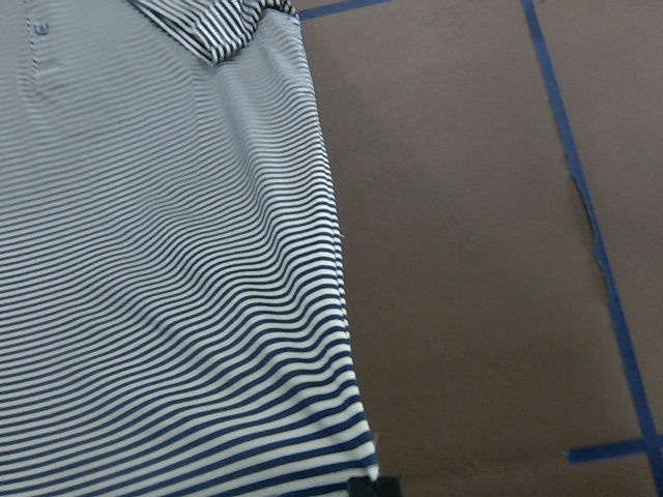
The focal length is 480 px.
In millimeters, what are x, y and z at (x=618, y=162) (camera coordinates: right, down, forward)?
(236, -70, 395)

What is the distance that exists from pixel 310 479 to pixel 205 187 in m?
0.211

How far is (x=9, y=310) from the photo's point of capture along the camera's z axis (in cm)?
31.4

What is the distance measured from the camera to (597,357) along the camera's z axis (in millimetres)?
370

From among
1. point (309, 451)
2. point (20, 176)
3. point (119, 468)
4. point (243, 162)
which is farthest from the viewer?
point (20, 176)

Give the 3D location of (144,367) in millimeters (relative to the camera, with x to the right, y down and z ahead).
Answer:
(-110, 70, 279)

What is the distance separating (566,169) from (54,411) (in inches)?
16.06

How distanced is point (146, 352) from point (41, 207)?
0.504 ft

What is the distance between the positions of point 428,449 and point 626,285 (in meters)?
0.202

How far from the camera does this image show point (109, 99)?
37.9cm

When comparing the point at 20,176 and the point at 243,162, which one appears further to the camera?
the point at 20,176

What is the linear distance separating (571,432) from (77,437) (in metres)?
0.339

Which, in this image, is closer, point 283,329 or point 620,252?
point 283,329

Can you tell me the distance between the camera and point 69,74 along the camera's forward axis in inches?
15.36

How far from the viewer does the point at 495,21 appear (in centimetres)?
42.9

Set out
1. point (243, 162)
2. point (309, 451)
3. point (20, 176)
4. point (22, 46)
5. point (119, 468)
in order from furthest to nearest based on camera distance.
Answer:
point (22, 46), point (20, 176), point (243, 162), point (119, 468), point (309, 451)

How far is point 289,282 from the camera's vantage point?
0.277 metres

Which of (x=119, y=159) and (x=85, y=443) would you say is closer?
(x=85, y=443)

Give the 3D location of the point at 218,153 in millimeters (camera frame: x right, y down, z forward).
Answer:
(-84, -69, 352)

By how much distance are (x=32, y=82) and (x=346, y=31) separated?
27.1cm

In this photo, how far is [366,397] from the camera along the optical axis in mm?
383

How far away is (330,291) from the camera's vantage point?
10.21 inches

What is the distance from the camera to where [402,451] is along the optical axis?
1.224 feet
